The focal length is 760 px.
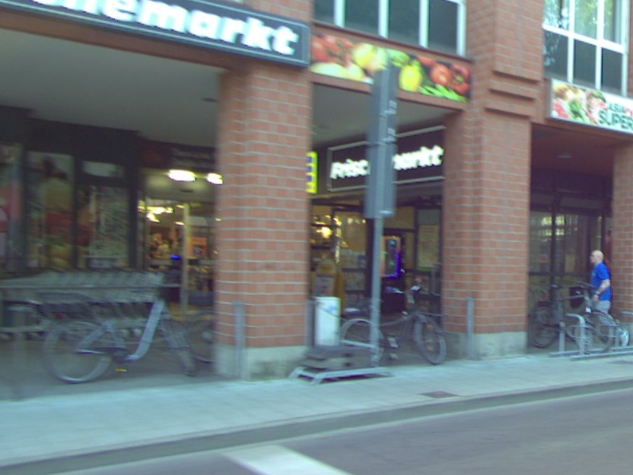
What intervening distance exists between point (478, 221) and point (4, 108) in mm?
7597

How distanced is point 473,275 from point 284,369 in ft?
11.1

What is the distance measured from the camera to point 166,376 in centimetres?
930

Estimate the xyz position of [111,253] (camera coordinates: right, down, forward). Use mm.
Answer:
(-3631, 304, 14552)

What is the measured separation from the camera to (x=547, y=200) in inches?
688

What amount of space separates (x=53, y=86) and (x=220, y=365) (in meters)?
4.52

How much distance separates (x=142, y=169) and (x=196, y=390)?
28.7 feet

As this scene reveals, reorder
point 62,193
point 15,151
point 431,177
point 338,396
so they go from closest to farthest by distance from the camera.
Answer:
point 338,396 → point 431,177 → point 15,151 → point 62,193

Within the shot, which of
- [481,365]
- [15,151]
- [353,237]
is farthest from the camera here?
[353,237]

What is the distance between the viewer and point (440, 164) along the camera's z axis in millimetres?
11883

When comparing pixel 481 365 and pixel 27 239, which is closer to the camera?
pixel 481 365

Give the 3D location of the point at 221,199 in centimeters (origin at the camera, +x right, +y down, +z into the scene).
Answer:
(-113, -45, 976)

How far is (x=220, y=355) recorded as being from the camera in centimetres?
962

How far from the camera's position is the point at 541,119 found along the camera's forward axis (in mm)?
12012

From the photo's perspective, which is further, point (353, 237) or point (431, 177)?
point (353, 237)

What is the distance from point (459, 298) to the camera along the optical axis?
11.2 m

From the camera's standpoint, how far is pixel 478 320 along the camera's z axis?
11.0 meters

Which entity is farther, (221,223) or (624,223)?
(624,223)

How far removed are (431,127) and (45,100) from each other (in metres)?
5.89

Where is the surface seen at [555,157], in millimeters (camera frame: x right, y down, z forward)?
(5234, -1702, 16064)

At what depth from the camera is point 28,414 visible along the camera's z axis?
744cm

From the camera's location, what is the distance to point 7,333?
504 inches

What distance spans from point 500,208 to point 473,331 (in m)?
1.84
